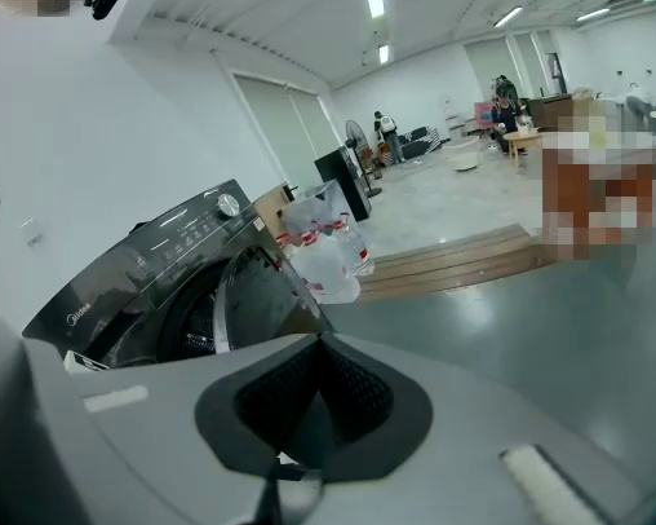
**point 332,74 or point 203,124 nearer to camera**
Point 203,124

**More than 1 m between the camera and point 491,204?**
Yes

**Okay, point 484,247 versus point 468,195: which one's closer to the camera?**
Point 484,247

